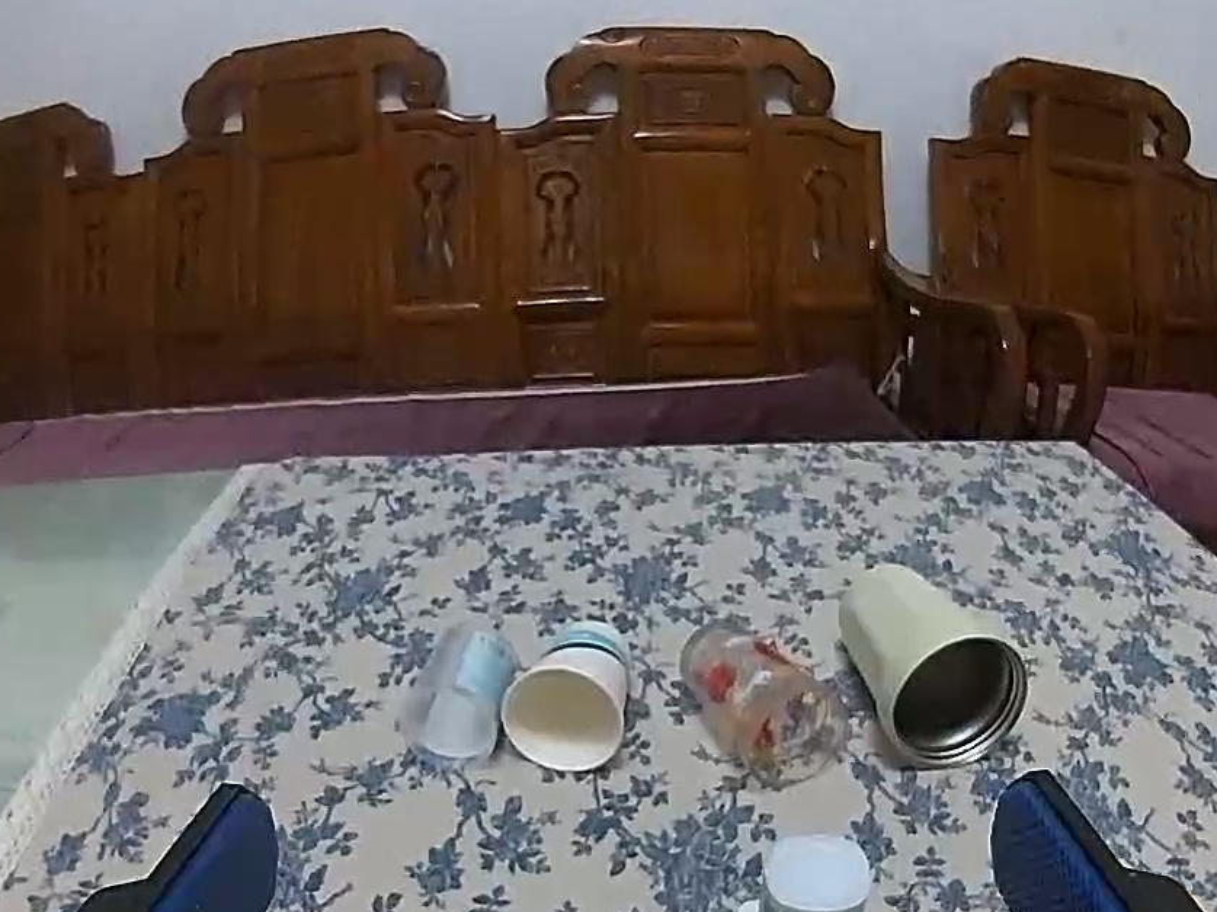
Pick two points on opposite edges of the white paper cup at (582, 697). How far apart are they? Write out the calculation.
Real span ≈ 6.9 cm
Endpoints: (507, 689), (626, 702)
Span in the image = sqrt((626 - 507)^2 + (702 - 689)^2) = 120 px
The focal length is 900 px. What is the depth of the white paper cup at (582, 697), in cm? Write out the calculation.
Depth = focal length * real span / span in the image = 900 * 6.9 / 120 = 51.8 cm
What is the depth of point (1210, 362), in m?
1.592
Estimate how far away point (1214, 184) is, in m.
1.519
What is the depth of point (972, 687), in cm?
53.0
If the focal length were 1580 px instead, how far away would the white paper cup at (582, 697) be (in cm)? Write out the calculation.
Depth = focal length * real span / span in the image = 1580 * 6.9 / 120 = 90.8 cm
